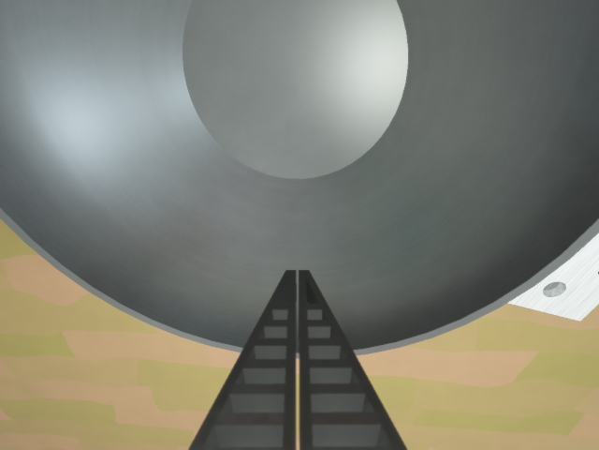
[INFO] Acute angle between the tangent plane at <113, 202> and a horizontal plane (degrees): 49
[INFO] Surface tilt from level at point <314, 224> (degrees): 37
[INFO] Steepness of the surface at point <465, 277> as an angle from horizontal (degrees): 68
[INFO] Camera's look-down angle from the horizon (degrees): 57
